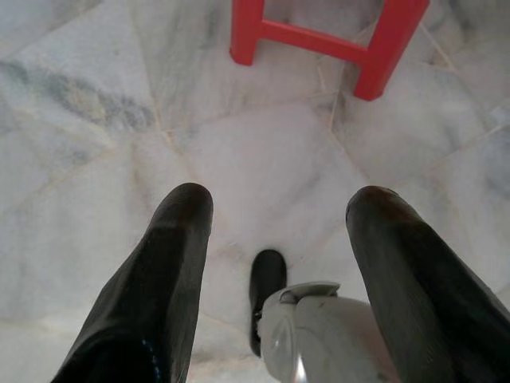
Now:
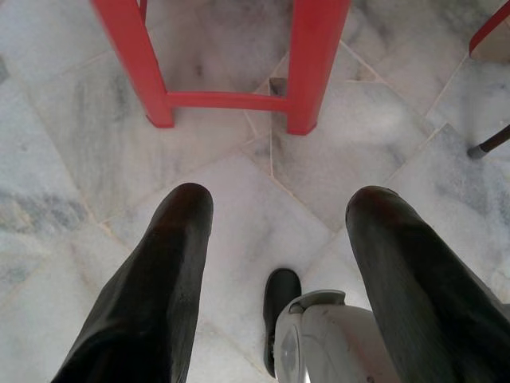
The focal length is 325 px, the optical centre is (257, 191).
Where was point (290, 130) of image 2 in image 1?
[356, 93]
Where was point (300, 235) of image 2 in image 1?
[343, 189]
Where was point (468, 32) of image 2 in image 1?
out of view
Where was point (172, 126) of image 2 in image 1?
[249, 65]
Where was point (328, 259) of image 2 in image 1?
hidden
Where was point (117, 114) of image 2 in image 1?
[204, 43]
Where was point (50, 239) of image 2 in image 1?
[117, 135]
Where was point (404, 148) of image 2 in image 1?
[462, 136]
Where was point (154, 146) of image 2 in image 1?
[230, 77]
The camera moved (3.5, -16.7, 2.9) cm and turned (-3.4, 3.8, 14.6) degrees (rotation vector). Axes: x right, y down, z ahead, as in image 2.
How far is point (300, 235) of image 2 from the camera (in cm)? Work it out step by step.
Match in image 1: (343, 189)
Lens distortion: small
Without the rotation = (343, 189) rotated by (3.4, -3.8, -14.6) degrees = (315, 151)
Parallax in y = 151 − 235 = -84 px
Pixels from centre = 151 − 191 = -40 px
Depth = (focal length × move down − pixels from centre × move ahead) / parallax = (325 × (-16.7) − (-40) × 2.9) / (-84) = (-5427.5 − (-116)) / (-84) = -5311.5 / (-84) = 63.2 cm
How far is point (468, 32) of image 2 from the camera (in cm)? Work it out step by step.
Match in image 1: out of view, so can't triangulate
Depth by eye ≈ 68.8 cm
